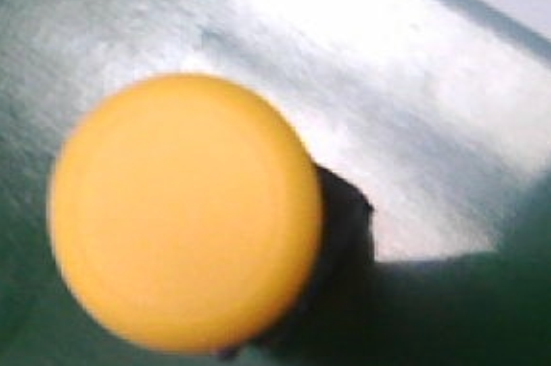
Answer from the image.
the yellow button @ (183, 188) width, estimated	3.4 centimetres.
